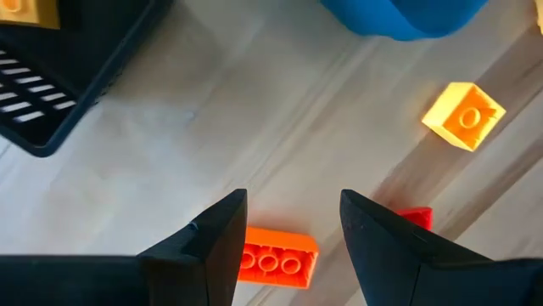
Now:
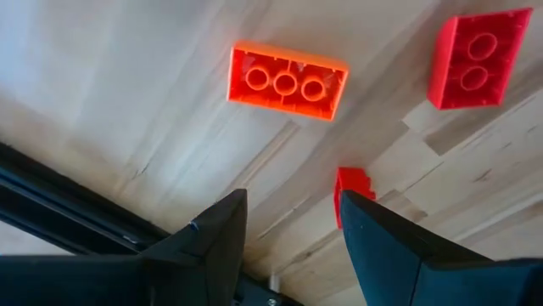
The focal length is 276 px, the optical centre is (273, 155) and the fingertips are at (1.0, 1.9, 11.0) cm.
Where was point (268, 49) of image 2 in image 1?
[254, 236]
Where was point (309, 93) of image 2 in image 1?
[287, 268]
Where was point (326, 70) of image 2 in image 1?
[300, 252]
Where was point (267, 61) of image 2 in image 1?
[254, 247]
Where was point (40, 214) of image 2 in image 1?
out of view
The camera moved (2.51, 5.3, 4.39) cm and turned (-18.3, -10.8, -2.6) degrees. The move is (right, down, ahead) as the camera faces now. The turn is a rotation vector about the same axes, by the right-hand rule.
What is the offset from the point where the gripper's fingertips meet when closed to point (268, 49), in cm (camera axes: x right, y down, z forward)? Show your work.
Match in image 1: (254, 236)
Lens distortion: small
With the camera's turn undone = (254, 236) rotated by (18.3, 10.8, 2.6) degrees = (305, 146)
Parallax in y = 146 - 49 = 97 px
Pixels from centre = 146 - 155 = -9 px
Depth = (focal length * move down - pixels from centre * move ahead) / parallax = (276 * 5.3 - (-9) * 4.39) / 97 = (1462.8 - (-39.51)) / 97 = 1502.31 / 97 = 15.5 cm
Right of the camera = (x - centre x) * depth / focal length = (268 - 273) * 15.5 / 276 = -0.3 cm
Down from the camera = (y - centre y) * depth / focal length = (49 - 155) * 15.5 / 276 = -6.0 cm
Offset = (right, down, depth) - fingertips = (-0.3, -6.0, 15.5) - (1.0, 1.9, 11.0) = (-1.3, -7.9, 4.5) cm
Between the fingers? no
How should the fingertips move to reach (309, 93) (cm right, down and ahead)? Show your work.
Match in image 1: (287, 268)
Lens distortion: small
With the camera's turn undone = (287, 268) rotated by (18.3, 10.8, 2.6) degrees = (335, 177)
Parallax in y = 177 - 93 = 84 px
Pixels from centre = 177 - 155 = 22 px
Depth = (focal length * move down - pixels from centre * move ahead) / parallax = (276 * 5.3 - 22 * 4.39) / 84 = (1462.8 - 96.58) / 84 = 1366.22 / 84 = 16.3 cm
Right of the camera = (x - centre x) * depth / focal length = (309 - 273) * 16.3 / 276 = 2.1 cm
Down from the camera = (y - centre y) * depth / focal length = (93 - 155) * 16.3 / 276 = -3.7 cm
Offset = (right, down, depth) - fingertips = (2.1, -3.7, 16.3) - (1.0, 1.9, 11.0) = (1.1, -5.6, 5.3) cm
Between the fingers? no
